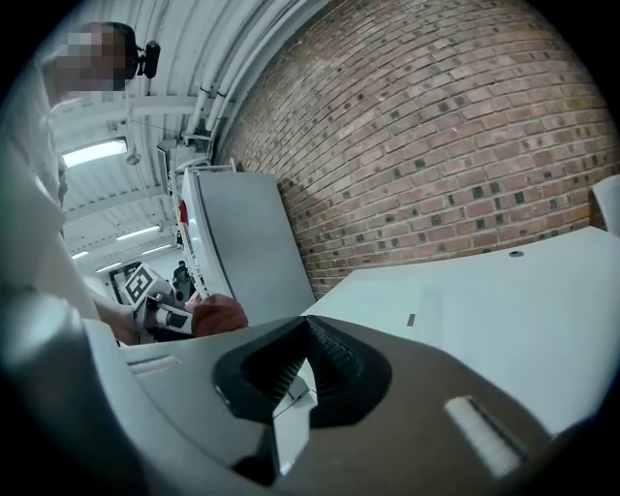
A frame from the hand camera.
Input: Could you check if the surface at 282,137 is closer to the camera than 200 cm? (Y/N)
Output: Y.
Input: Is the board at pixel 387,315 more distant from the camera than 80 cm? (Y/N)
Output: N.
Input: Depth estimate for the surface at 223,285, please. Measure in centimetres. Just the number.
Output: 60.3
